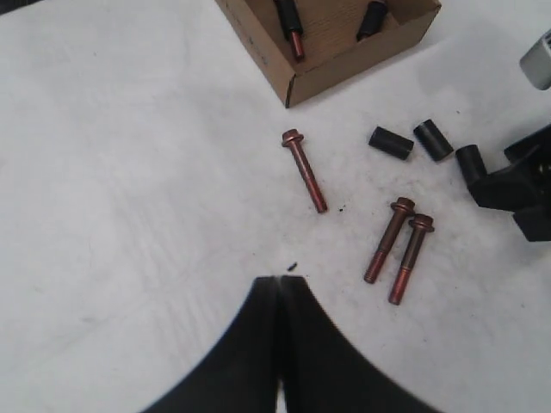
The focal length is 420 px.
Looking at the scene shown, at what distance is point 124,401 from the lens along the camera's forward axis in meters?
0.291

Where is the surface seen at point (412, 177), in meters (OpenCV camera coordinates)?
(0.117, -0.009, 0.365)

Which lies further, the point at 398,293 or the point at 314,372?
the point at 398,293

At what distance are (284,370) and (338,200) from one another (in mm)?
254

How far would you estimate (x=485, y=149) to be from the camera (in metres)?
0.380

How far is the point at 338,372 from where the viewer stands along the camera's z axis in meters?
0.071

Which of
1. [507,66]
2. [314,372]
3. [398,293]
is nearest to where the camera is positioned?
[314,372]

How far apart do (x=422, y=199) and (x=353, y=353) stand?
11.88 inches

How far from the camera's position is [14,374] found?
29.1 cm

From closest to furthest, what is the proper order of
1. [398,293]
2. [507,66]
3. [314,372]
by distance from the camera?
[314,372], [398,293], [507,66]

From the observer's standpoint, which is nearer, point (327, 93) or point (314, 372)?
point (314, 372)

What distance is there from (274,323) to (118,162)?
0.291 m

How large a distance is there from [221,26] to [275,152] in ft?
0.449

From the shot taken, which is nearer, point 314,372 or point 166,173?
point 314,372

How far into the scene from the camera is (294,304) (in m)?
0.096

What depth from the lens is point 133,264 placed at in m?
0.321

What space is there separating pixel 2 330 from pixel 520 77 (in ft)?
1.589

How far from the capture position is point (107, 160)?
34.7 cm

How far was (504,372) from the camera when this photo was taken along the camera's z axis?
318 mm

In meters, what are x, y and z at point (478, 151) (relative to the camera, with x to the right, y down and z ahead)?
(0.167, -0.031, 0.354)

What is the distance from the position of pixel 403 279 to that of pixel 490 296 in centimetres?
7.4

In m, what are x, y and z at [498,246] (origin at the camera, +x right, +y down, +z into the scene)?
(0.181, 0.048, 0.351)

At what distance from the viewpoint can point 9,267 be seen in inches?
12.35
